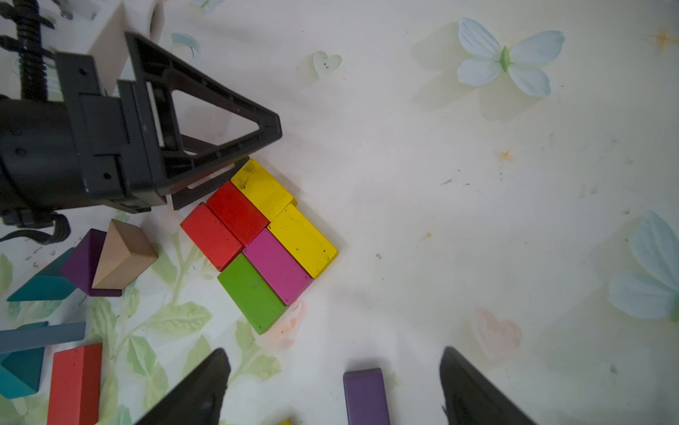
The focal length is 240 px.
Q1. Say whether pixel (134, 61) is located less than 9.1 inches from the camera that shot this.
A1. Yes.

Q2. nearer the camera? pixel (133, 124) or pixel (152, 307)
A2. Pixel (133, 124).

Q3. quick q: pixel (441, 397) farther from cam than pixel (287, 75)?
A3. No.

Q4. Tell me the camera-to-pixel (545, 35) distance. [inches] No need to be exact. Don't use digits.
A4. Ten inches.

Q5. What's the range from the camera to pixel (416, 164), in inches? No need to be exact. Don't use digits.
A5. Nine inches.

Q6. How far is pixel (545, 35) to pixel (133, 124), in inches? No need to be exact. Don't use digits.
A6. Fifteen inches.

